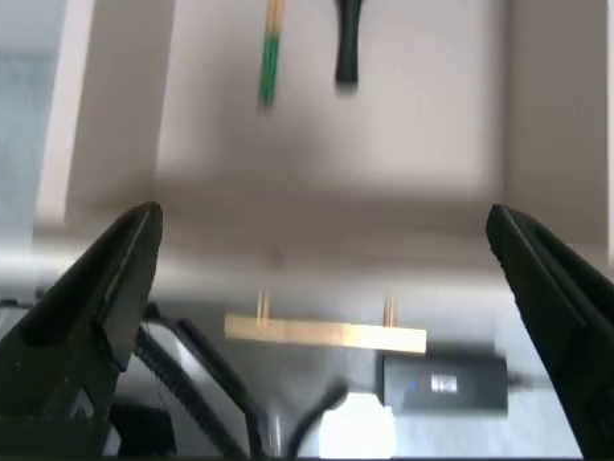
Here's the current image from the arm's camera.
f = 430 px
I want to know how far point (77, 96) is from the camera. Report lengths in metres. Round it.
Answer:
0.30
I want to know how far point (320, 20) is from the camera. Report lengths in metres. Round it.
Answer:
0.43
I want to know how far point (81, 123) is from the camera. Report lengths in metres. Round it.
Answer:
0.30
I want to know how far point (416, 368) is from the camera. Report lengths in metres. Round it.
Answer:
0.68
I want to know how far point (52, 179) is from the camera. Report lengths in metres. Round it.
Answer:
0.29
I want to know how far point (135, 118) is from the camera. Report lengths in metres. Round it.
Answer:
0.38
